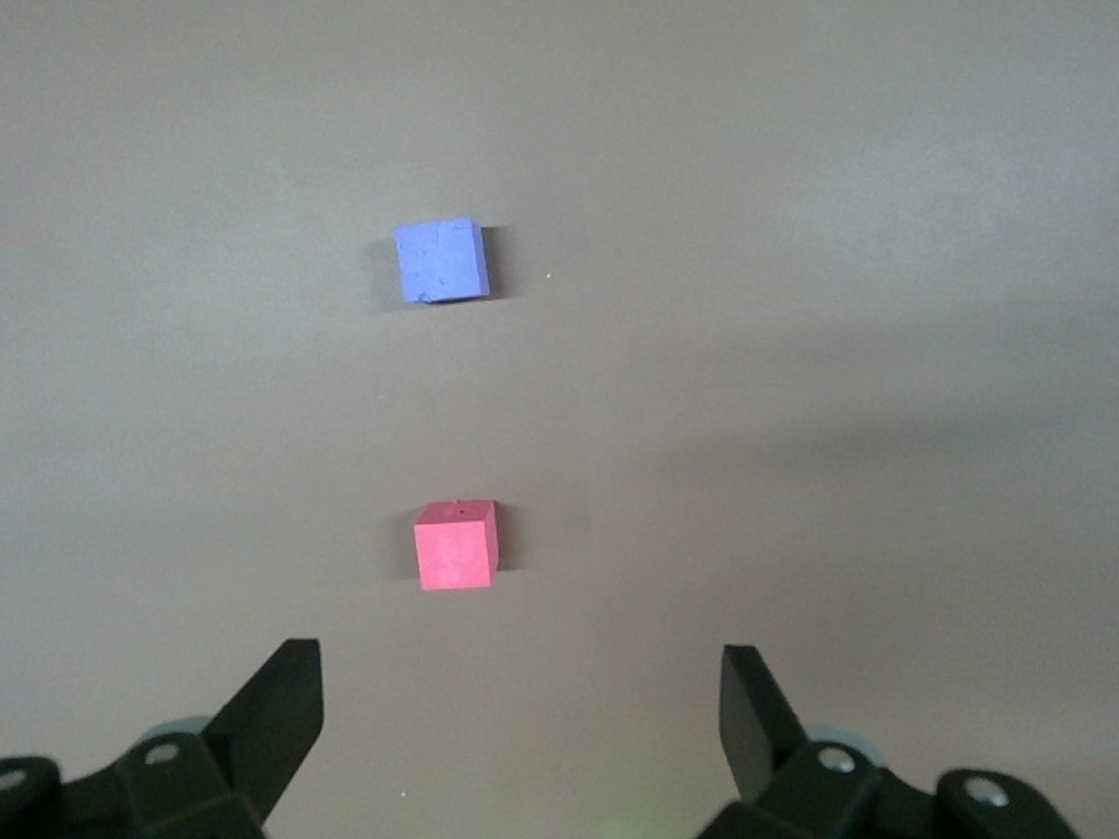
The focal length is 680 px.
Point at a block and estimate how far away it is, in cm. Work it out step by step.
Position in the image: (457, 532)
Edge pixels: (454, 502), (458, 588)
Apparent span = √((458 - 454)² + (588 - 502)²) = 86 px
True span ≈ 7.5 cm
Distance = focal length · true span / apparent span = 680 · 7.5 / 86 = 59.3 cm
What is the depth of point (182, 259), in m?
0.587
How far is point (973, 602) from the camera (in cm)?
63.3
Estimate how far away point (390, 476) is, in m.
0.621
